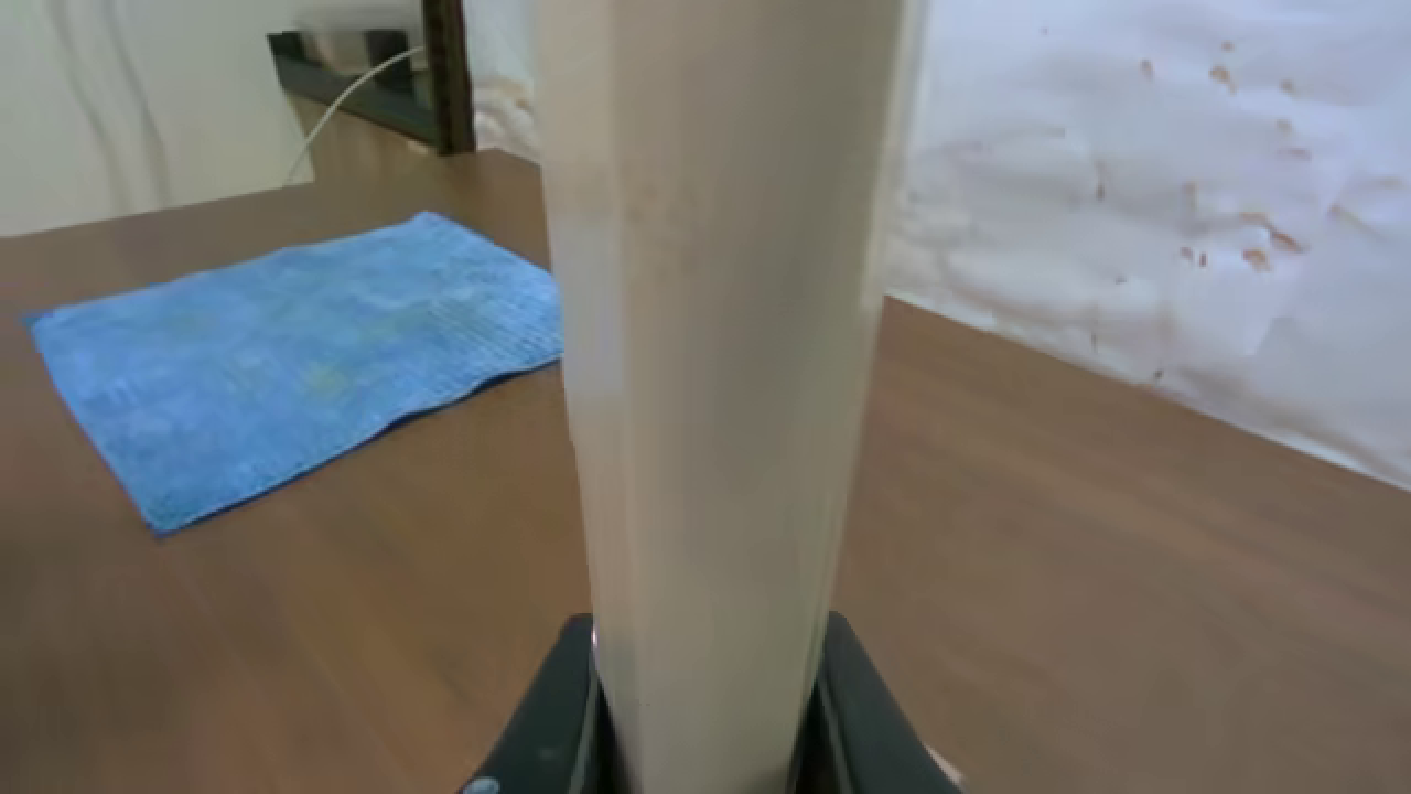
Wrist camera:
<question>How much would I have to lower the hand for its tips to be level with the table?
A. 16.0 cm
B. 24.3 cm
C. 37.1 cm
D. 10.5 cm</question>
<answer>A</answer>
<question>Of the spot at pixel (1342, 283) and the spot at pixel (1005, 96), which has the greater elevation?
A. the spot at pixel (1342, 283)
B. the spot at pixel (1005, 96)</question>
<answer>B</answer>
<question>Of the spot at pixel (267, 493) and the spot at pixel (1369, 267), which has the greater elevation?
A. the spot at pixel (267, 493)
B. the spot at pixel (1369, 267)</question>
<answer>B</answer>
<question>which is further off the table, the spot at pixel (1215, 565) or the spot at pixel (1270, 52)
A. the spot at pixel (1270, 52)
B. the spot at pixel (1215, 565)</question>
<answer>A</answer>
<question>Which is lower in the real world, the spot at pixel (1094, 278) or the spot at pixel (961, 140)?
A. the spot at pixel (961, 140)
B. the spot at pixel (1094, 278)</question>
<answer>B</answer>
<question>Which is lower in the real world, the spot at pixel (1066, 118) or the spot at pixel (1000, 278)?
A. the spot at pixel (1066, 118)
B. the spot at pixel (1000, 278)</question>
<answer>B</answer>
